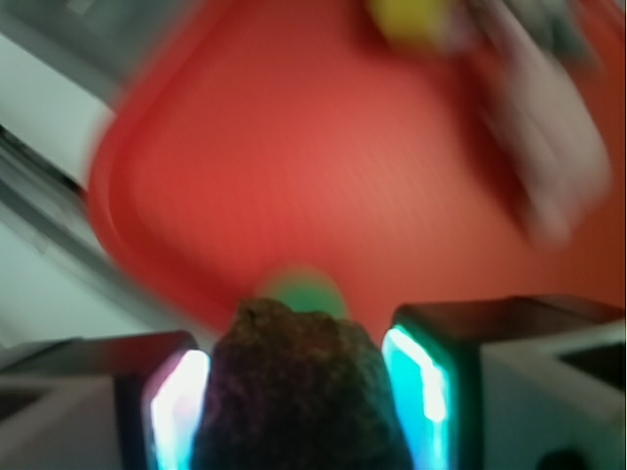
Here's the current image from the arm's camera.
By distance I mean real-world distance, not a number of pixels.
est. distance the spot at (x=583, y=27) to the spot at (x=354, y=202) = 158 mm.
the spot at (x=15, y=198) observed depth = 150 mm.
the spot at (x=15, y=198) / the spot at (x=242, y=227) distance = 116 mm.
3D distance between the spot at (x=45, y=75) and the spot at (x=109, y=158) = 66 mm.
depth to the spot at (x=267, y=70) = 151 mm.
